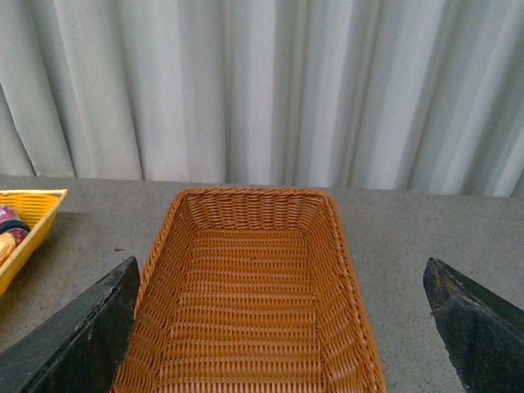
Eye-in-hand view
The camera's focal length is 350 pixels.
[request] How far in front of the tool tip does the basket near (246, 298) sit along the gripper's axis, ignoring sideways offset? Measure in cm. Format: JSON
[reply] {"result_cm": 22.9}
